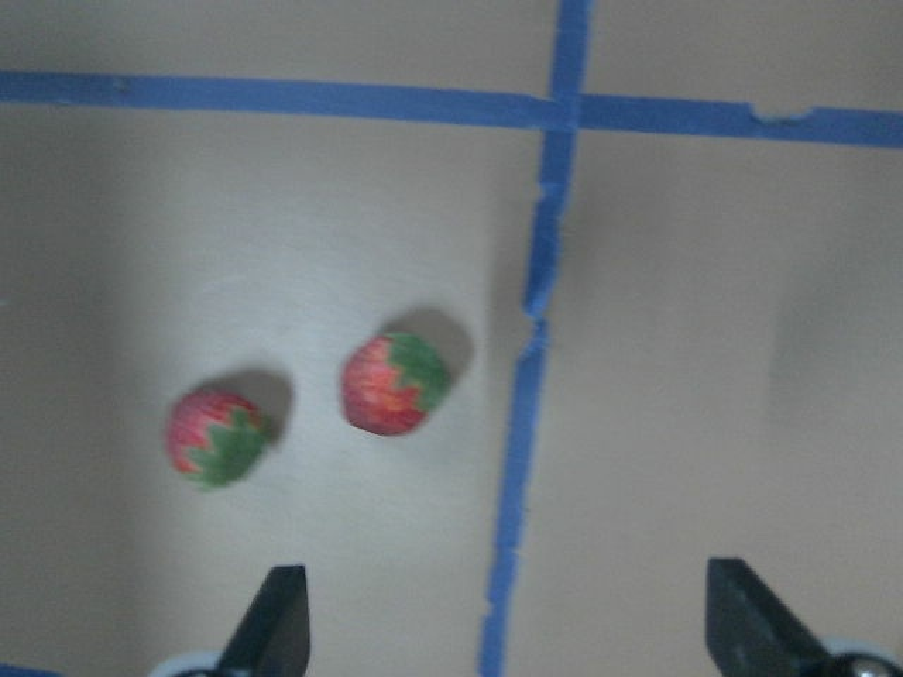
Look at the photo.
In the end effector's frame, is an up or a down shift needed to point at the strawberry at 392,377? up
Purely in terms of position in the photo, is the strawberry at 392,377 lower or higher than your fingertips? higher
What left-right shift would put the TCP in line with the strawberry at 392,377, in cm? left 3.0 cm
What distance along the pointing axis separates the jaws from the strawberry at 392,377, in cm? 3.4 cm
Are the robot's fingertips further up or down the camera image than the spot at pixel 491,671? up
